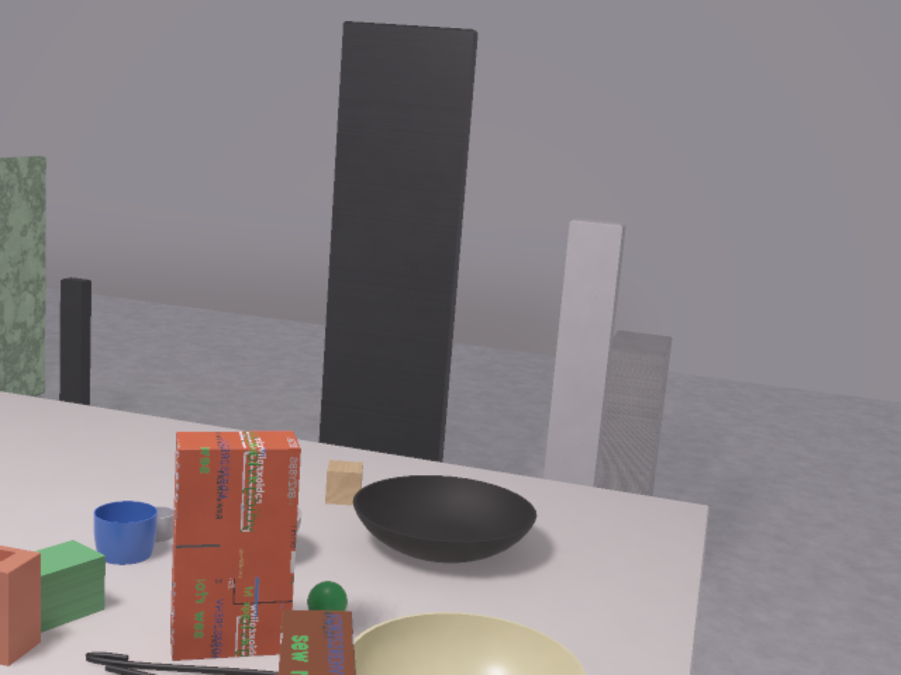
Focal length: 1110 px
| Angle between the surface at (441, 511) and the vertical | 56° |
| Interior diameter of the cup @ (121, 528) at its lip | 6 centimetres |
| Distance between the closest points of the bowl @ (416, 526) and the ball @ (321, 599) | 10 centimetres |
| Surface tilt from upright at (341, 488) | 0° |
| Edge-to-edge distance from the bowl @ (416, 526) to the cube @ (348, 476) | 4 centimetres |
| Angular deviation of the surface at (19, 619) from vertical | 0° |
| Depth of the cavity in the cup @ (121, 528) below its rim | 4 centimetres |
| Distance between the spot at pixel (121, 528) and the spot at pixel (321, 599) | 22 centimetres |
